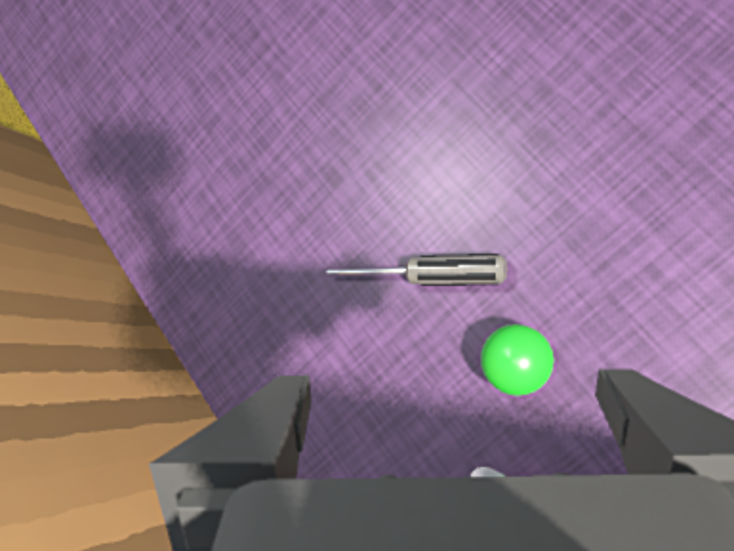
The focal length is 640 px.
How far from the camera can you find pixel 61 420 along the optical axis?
0.799m

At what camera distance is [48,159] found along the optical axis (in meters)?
1.274

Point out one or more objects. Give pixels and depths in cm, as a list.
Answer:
- ball (517,359): 38.9 cm
- screwdriver (447,269): 44.1 cm

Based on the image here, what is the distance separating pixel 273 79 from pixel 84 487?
1.733 ft

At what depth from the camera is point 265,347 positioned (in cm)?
51.5

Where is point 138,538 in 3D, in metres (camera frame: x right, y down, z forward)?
(-0.273, 0.314, 0.752)

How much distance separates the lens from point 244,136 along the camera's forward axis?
0.550m

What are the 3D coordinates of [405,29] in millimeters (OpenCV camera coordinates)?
(30, -190, 502)

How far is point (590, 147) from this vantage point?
0.434 metres

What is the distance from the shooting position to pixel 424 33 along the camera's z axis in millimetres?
495

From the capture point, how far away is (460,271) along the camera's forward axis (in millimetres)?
437

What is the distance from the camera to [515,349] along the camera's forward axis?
0.391 meters

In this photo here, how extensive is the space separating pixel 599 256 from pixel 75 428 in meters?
0.682
